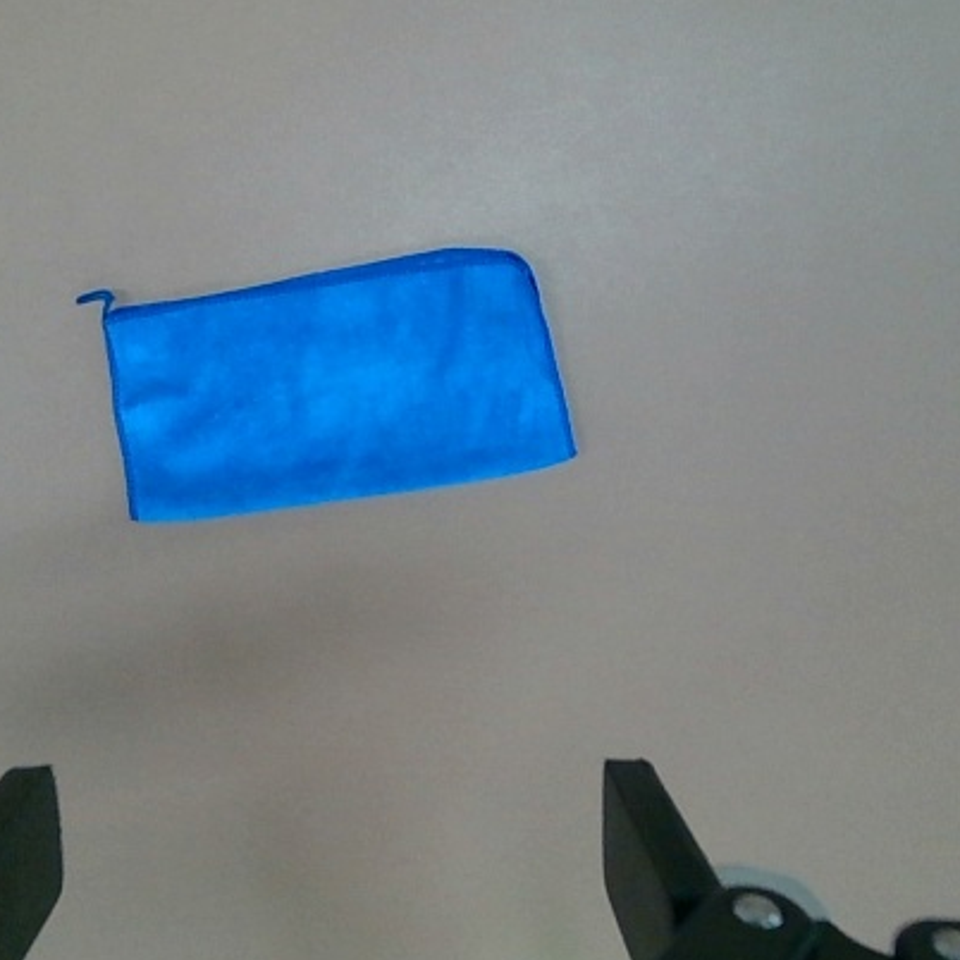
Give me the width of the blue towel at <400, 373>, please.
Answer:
15 cm
